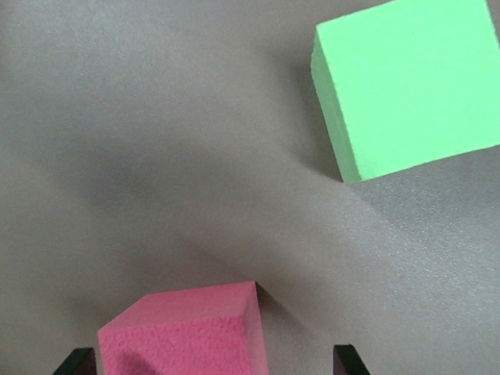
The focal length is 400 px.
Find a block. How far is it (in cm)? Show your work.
Pixel: (410, 75)
Opposite edges: (388, 2), (435, 159)
Apparent span = √((435 − 388)² + (159 − 2)²) = 164 px
Physical span ≈ 5.9 cm
Depth = focal length × physical span ÷ apparent span = 400 × 5.9 ÷ 164 = 14.4 cm
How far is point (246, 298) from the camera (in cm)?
17.6
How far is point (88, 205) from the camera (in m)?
0.22
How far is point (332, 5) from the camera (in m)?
0.20
